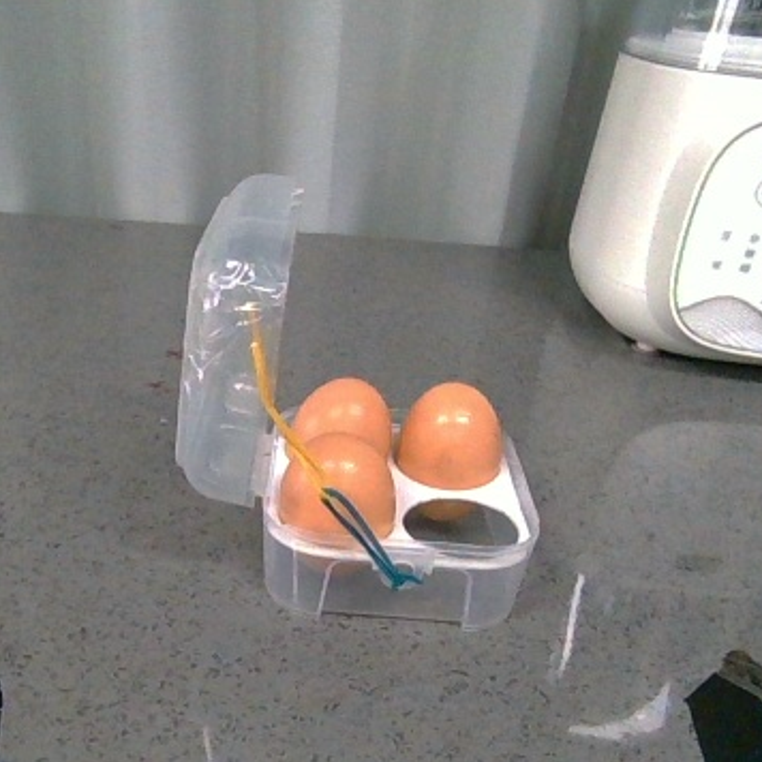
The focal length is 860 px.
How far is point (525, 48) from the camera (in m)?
0.668
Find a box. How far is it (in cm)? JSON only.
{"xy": [469, 564], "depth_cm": 29.5}
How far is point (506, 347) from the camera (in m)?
0.546
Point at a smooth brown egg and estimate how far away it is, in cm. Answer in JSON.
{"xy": [345, 405], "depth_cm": 33.0}
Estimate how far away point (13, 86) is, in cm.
70.7
